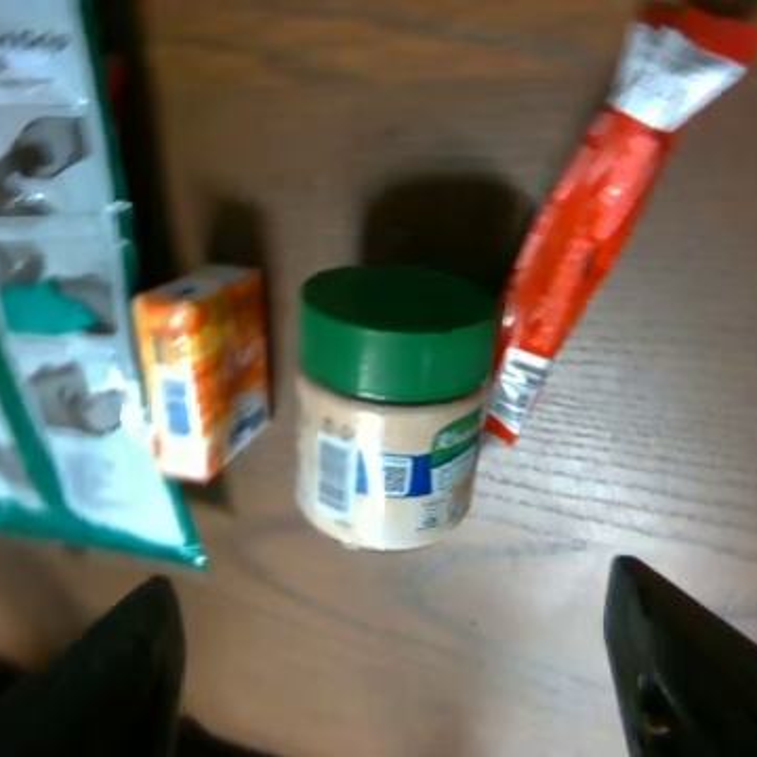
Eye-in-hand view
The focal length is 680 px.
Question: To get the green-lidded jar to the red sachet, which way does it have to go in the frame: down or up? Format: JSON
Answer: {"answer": "up"}

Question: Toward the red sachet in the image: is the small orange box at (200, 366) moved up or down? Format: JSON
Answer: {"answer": "up"}

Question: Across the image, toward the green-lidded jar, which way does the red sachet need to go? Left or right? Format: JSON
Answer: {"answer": "left"}

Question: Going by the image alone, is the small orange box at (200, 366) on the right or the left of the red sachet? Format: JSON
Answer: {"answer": "left"}

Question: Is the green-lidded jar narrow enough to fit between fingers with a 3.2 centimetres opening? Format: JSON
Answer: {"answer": false}

